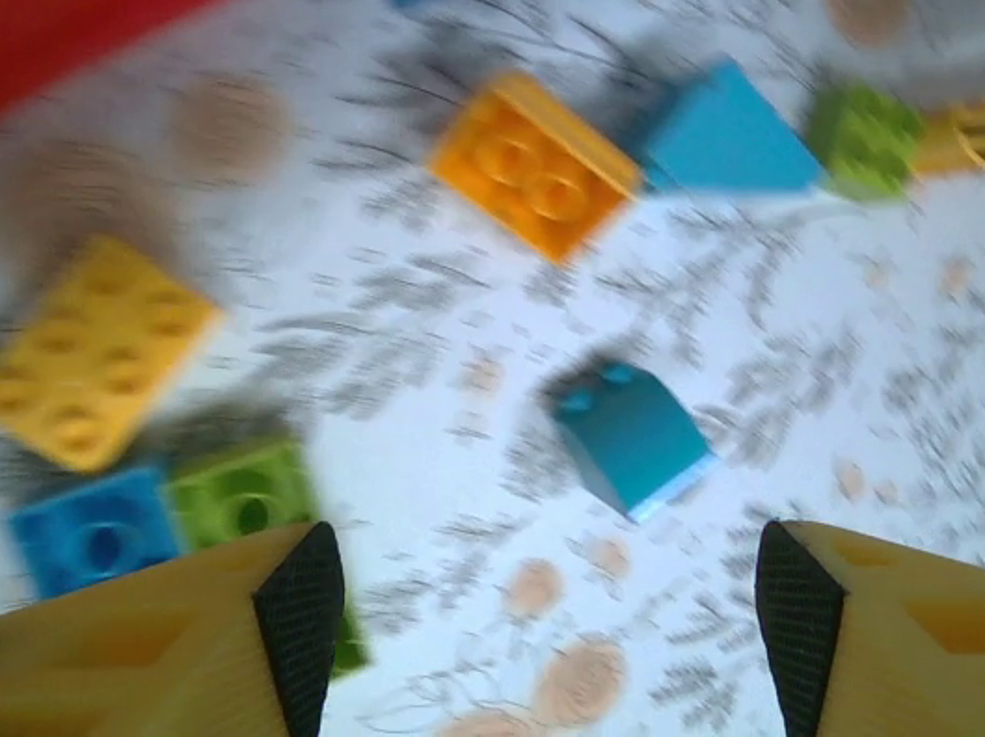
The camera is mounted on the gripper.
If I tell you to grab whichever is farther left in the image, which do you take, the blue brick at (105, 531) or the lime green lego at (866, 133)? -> the blue brick
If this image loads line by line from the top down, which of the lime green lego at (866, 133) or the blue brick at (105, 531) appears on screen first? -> the lime green lego
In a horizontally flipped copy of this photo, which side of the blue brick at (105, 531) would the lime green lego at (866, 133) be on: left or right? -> left
